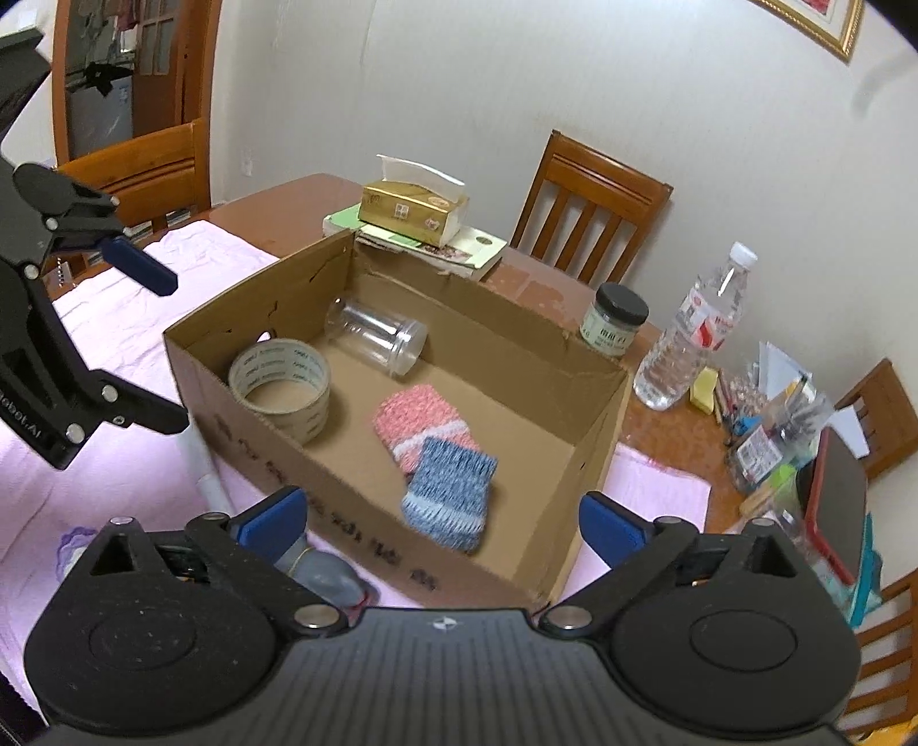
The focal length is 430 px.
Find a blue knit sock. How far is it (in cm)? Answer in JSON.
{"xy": [444, 503], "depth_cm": 28.1}
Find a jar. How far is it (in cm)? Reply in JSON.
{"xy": [617, 314], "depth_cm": 47.5}
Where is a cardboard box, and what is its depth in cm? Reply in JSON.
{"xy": [543, 402], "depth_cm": 39.2}
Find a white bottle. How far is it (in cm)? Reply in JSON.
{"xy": [709, 311], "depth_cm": 38.4}
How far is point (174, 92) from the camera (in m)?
1.400
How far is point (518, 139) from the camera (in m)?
1.128
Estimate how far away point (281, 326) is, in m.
0.367
